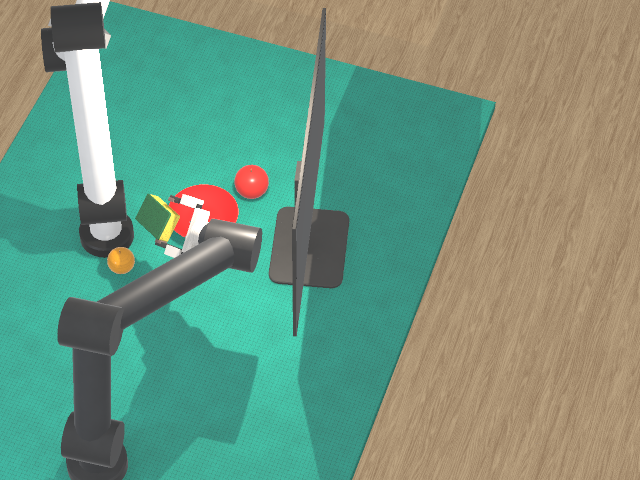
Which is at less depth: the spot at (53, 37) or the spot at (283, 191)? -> spot at (53, 37)
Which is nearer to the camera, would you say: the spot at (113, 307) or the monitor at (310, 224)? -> spot at (113, 307)
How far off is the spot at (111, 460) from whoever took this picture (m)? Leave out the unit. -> 3.68
